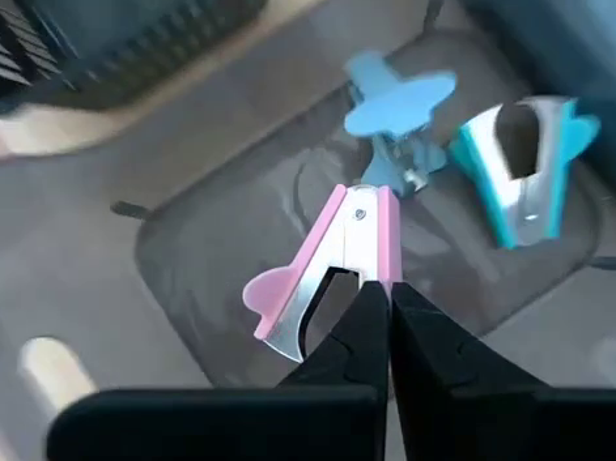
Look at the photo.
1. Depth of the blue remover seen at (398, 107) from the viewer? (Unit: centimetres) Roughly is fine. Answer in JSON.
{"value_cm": 13}
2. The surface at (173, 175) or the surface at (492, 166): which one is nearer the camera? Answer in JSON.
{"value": "surface at (492, 166)"}
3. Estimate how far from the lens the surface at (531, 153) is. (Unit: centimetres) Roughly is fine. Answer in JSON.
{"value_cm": 14}
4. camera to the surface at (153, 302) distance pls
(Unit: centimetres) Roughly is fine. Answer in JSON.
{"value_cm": 18}
